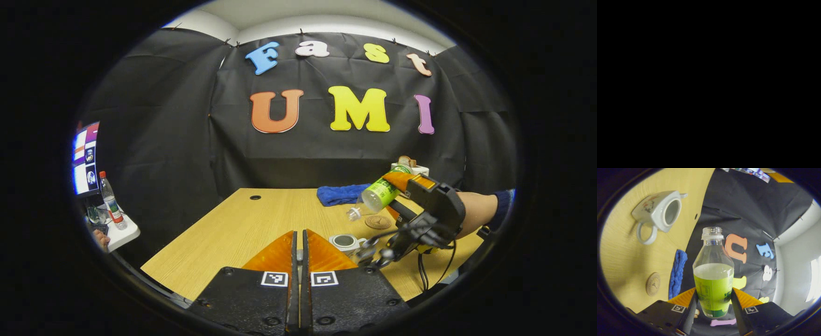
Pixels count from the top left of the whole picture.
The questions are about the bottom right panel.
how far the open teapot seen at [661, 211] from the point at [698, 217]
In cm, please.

78.7cm

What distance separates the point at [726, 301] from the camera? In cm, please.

9.9cm

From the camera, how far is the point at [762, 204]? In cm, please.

67.4cm

